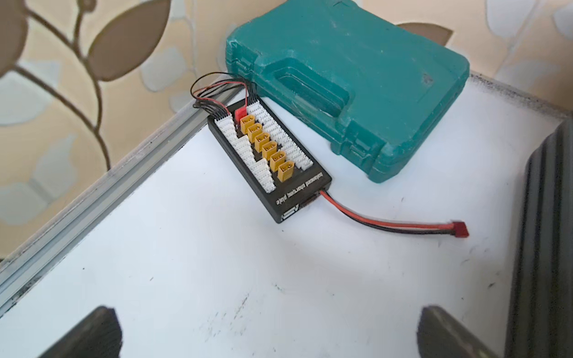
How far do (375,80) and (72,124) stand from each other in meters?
0.307

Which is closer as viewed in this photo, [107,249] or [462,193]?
[107,249]

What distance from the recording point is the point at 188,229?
285 millimetres

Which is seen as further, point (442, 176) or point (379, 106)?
point (442, 176)

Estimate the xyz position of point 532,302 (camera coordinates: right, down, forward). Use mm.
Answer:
(175, 81, 240)

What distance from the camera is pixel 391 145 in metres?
0.286

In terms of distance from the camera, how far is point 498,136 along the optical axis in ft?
1.238

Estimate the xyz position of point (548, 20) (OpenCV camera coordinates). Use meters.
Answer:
(0.322, -0.184, 0.381)

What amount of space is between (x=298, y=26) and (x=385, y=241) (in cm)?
25.1

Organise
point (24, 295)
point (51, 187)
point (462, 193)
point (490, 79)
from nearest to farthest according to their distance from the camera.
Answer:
point (24, 295), point (51, 187), point (462, 193), point (490, 79)

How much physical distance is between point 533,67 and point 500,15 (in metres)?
0.081

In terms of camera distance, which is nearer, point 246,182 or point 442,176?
point 246,182

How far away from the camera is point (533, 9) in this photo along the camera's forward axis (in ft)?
1.249

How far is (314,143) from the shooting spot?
0.347 meters

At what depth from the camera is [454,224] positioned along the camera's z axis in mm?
304

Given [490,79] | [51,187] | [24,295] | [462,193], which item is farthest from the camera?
[490,79]

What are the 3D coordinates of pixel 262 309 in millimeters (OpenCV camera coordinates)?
(-20, 97, 257)

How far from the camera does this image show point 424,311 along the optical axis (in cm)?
10.1

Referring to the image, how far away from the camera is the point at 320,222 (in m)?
0.299

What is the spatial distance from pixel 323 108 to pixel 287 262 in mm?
169

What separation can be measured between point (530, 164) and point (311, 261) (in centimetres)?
24.4

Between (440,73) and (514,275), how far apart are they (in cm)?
19.6

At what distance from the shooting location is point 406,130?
0.295m
